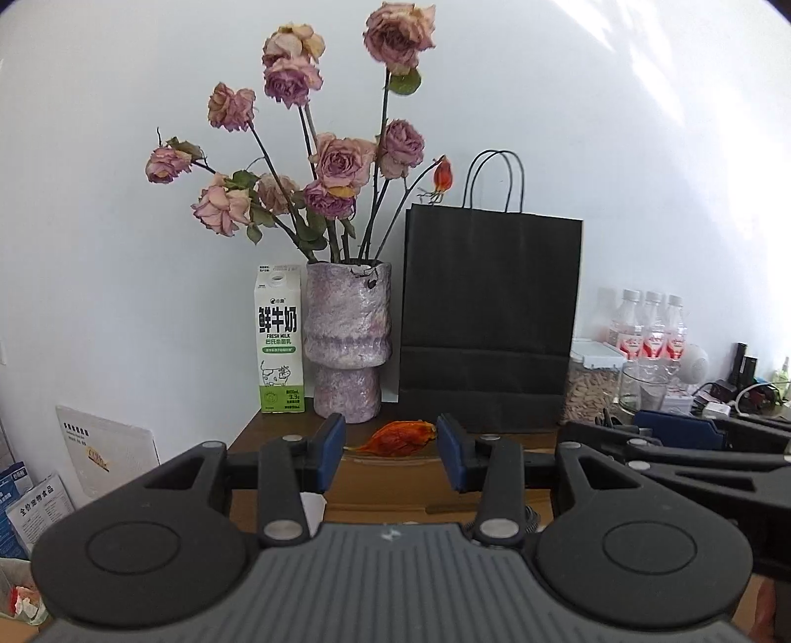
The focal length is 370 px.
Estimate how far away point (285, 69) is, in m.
0.300
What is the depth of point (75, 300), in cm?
65.7
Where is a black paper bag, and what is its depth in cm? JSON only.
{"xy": [490, 317], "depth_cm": 51.6}
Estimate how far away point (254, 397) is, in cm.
68.1
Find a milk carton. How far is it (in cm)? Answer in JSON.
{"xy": [280, 342], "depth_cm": 54.9}
